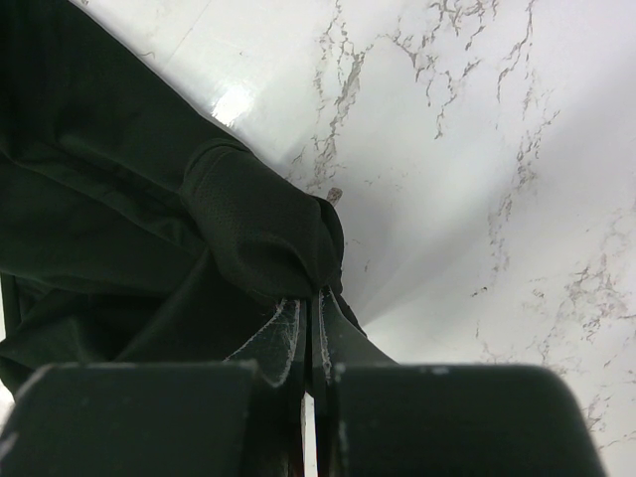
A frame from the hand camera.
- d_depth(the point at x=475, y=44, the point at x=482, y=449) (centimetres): 15
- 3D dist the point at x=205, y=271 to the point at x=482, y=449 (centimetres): 17
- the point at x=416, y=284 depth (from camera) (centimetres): 21
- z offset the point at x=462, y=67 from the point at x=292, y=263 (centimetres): 5
